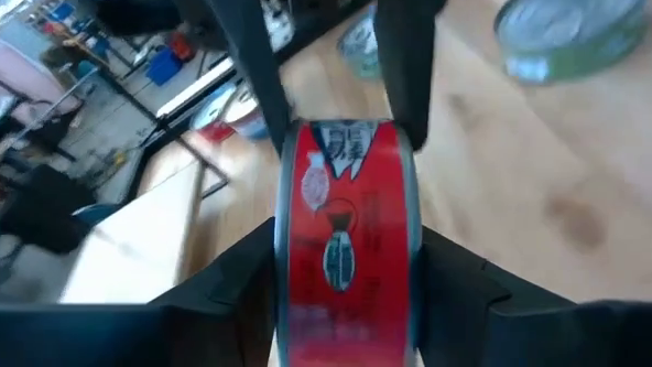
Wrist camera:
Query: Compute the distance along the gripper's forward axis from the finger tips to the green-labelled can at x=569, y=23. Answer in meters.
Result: 0.156 m.
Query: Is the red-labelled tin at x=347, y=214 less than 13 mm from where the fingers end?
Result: No.
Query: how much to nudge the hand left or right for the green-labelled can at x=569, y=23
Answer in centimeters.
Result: 16.1 cm right.
